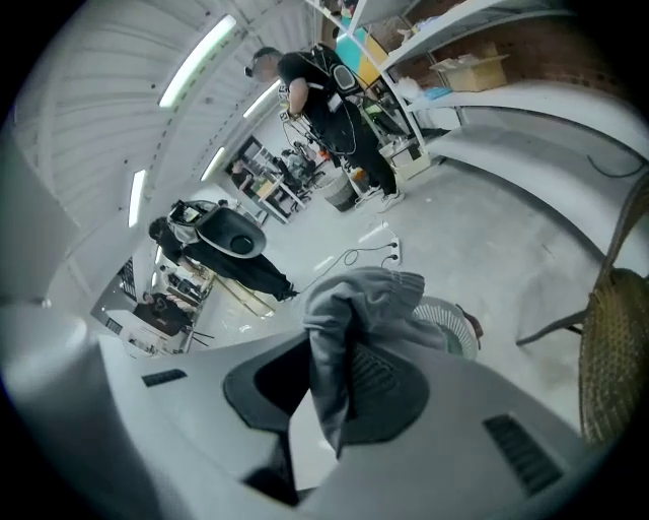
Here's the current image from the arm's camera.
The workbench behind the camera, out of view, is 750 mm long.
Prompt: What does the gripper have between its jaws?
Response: A grey piece of clothing.

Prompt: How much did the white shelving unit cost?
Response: I can't tell the shelving unit's price from a photo.

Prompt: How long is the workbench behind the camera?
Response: The workbench behind the camera is 750 mm long.

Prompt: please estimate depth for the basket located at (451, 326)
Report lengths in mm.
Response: 394 mm

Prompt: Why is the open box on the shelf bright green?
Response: It's tan, not green.

